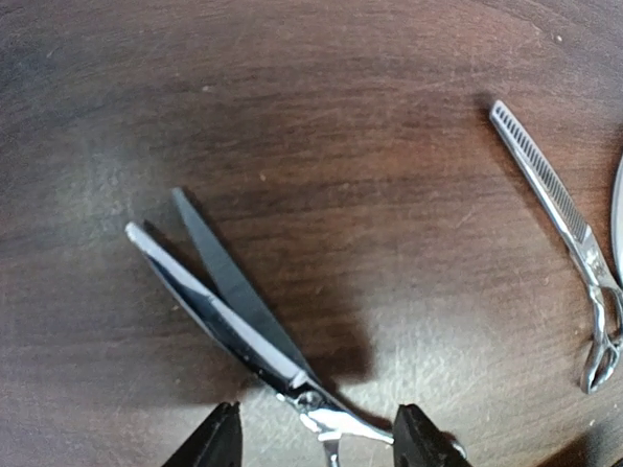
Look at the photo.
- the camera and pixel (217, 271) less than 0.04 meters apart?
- No.
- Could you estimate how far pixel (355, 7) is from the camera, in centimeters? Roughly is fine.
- ~9 centimeters.
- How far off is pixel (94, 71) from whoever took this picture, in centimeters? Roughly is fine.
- ~8 centimeters.
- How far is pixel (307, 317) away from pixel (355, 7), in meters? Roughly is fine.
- ~0.09 meters.
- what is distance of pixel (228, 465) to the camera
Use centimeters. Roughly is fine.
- ~7 centimeters.
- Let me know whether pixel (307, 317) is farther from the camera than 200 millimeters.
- No.
